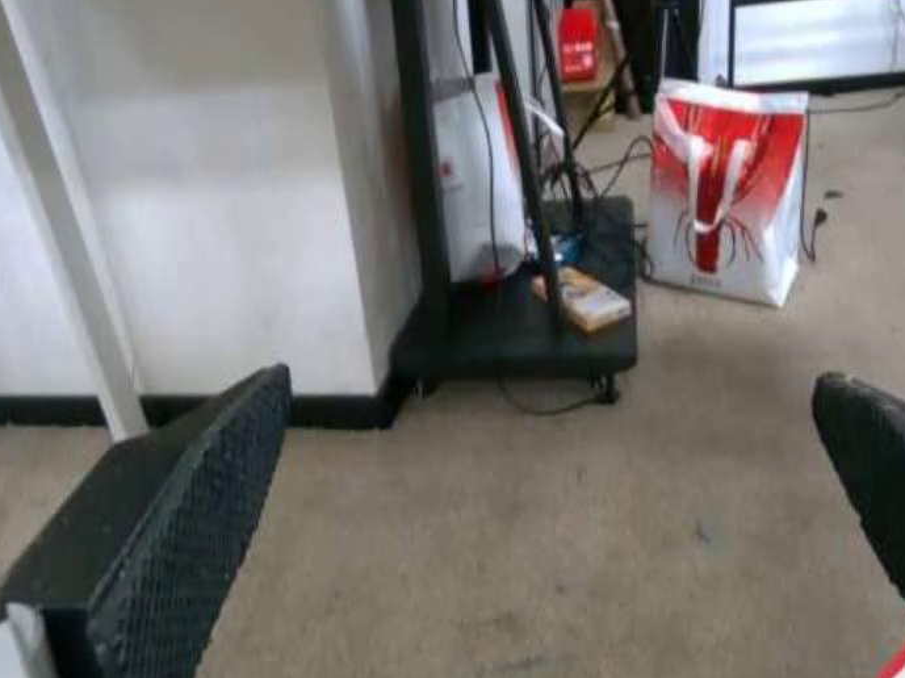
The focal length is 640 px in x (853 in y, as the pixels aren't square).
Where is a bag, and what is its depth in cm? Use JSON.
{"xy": [727, 176], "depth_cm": 118.2}
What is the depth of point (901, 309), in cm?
117.9
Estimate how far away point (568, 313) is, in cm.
108.0
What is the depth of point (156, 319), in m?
1.053
